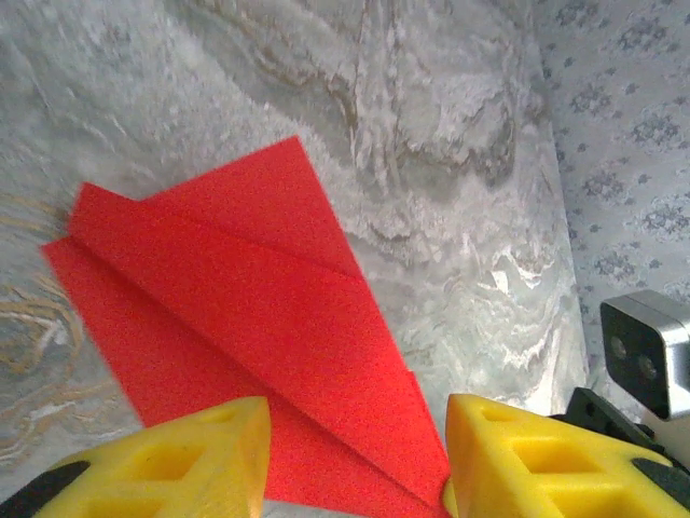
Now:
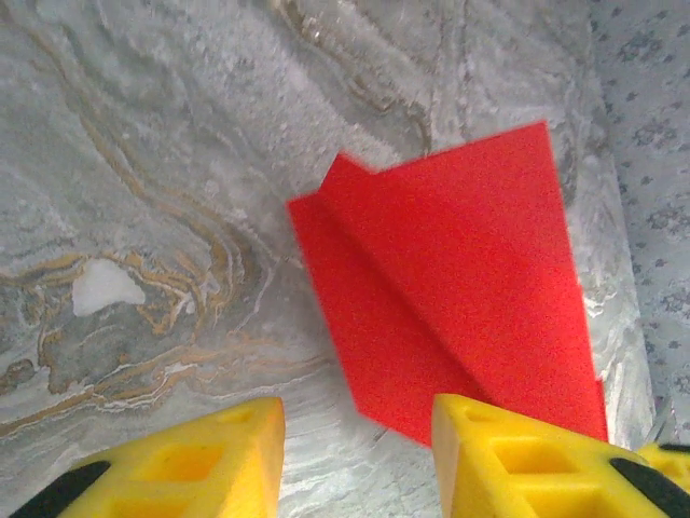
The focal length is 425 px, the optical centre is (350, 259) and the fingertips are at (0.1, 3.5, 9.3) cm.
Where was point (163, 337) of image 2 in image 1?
[25, 377]
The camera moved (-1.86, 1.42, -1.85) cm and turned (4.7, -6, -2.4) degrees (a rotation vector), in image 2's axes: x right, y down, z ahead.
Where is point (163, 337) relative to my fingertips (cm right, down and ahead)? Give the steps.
In image 1: (25, 377)
Lens distortion: small
Without the rotation = (25, 377) rotated by (-4.7, 6, 2.4) degrees = (79, 393)
Shift in x = 79 - 163 = -84 px
Pixels from centre = 79 - 350 = -271 px
Depth = (focal length · move right - pixels from centre · move ahead) / shift = (425 · (-1.86) - (-271) · (-1.85)) / (-84) = (-790.5 - 501.35) / (-84) = -1291.85 / (-84) = 15.4 cm
Right of the camera = (x - centre x) · depth / focal length = (163 - 350) · 15.4 / 425 = -6.8 cm
Down from the camera = (y - centre y) · depth / focal length = (337 - 259) · 15.4 / 425 = 2.8 cm
From the fingertips = (right, down, depth) - fingertips = (-6.8, 2.8, 15.4) - (0.1, 3.5, 9.3) = (-6.9, -0.7, 6.1) cm
Between the fingers? no
